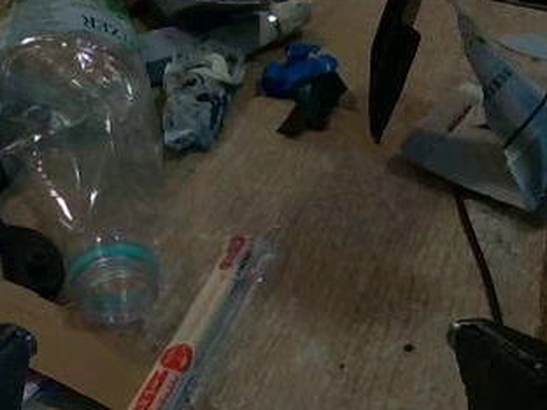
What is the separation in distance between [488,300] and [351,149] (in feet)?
0.31

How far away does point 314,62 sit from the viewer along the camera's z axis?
352 millimetres

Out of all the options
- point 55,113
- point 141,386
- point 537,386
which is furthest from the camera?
point 55,113

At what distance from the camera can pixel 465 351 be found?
0.335ft

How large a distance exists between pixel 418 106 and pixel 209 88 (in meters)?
0.10

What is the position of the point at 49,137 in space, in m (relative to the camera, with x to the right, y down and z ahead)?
(-0.082, -0.025, 0.257)

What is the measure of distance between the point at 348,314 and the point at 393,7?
0.398 ft

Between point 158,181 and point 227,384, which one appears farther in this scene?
point 158,181

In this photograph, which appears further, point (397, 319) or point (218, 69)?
point (218, 69)

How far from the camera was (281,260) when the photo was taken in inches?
10.22

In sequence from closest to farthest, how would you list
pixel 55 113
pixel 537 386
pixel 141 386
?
1. pixel 537 386
2. pixel 141 386
3. pixel 55 113

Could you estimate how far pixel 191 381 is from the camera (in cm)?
20.7

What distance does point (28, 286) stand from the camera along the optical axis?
22.8 cm

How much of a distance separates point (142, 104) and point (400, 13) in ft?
0.34

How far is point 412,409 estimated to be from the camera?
216 mm

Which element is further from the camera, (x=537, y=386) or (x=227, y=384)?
(x=227, y=384)

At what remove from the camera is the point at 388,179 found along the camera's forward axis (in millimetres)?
306

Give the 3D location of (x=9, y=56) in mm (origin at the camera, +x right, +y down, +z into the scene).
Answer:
(-100, -57, 266)

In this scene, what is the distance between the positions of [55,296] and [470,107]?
21.9 cm

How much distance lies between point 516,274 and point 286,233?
0.08 m

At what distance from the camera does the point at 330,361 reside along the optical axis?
0.23 metres

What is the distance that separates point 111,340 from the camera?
8.52 inches

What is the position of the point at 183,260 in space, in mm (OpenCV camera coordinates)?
(-32, 20, 252)
